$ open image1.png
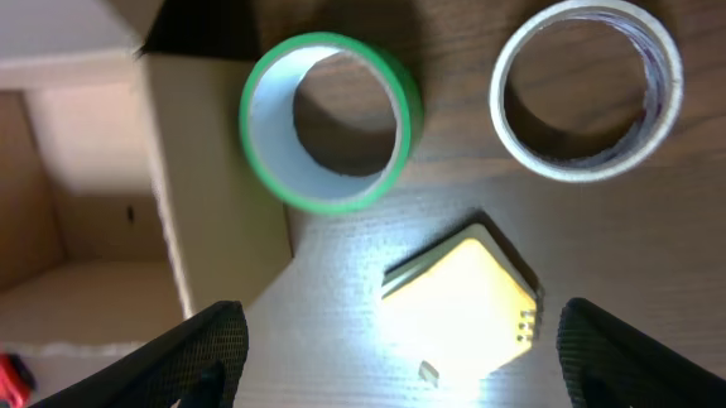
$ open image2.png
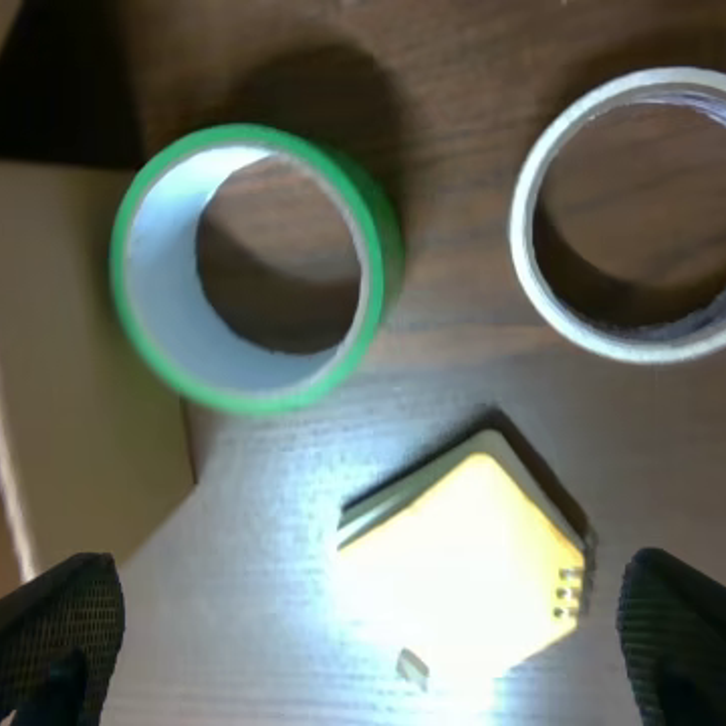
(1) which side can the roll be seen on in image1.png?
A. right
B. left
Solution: A.
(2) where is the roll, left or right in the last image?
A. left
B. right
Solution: B.
